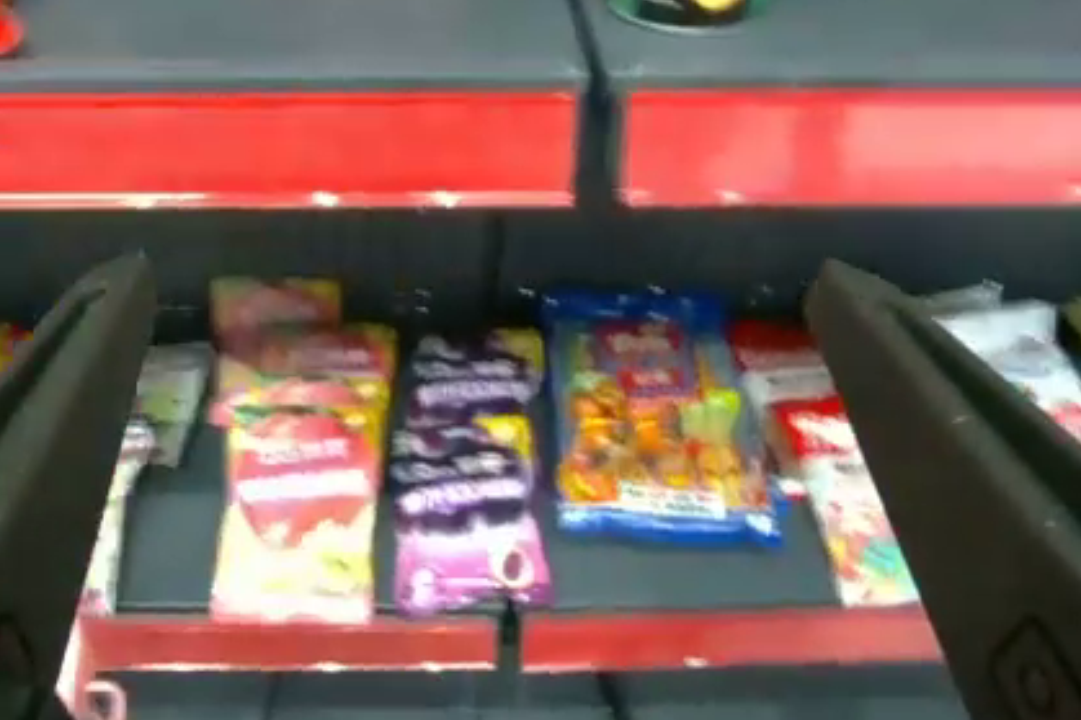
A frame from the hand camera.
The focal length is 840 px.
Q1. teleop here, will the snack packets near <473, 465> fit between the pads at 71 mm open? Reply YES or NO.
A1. NO

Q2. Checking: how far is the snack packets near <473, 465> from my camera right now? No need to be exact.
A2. 26 in.

